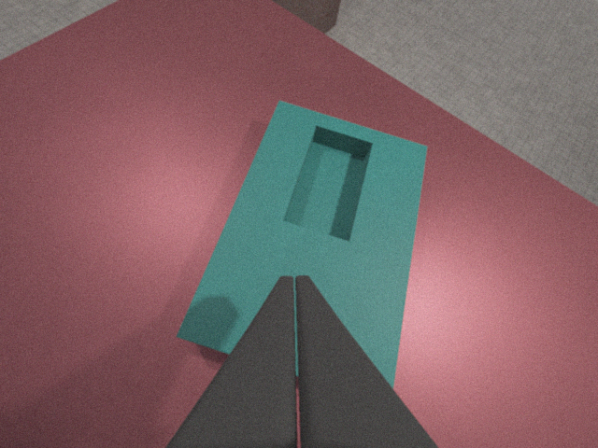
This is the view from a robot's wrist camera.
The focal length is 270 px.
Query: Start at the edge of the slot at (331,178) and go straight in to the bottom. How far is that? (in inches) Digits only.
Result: 0.8
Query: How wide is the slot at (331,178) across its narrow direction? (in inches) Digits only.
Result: 1.9
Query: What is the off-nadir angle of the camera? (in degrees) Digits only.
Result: 22
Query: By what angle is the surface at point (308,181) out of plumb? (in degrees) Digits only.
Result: 90
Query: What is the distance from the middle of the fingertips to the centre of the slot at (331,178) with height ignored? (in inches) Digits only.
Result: 3.6
